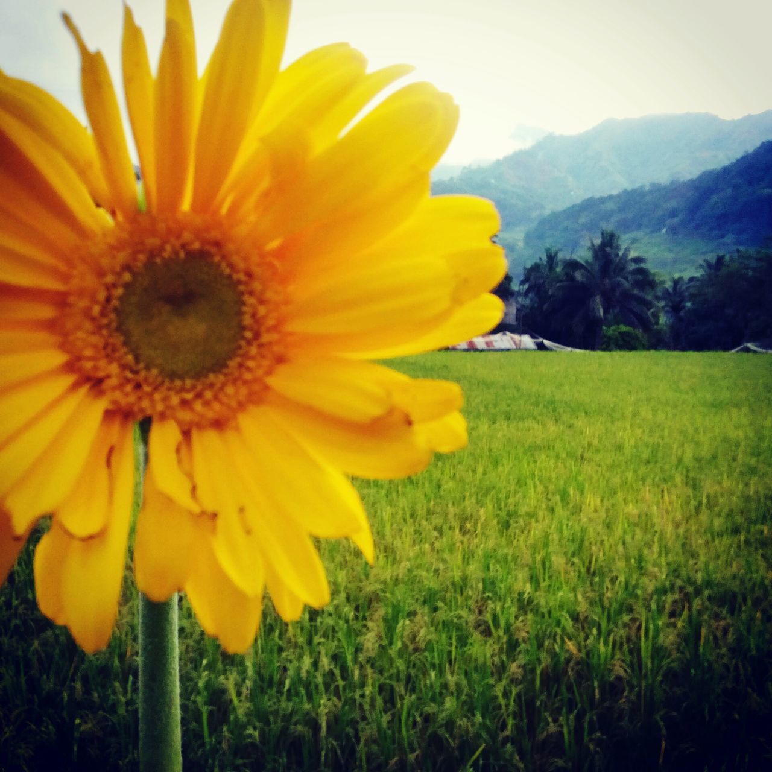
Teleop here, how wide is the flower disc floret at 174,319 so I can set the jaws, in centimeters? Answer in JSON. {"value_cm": 3}
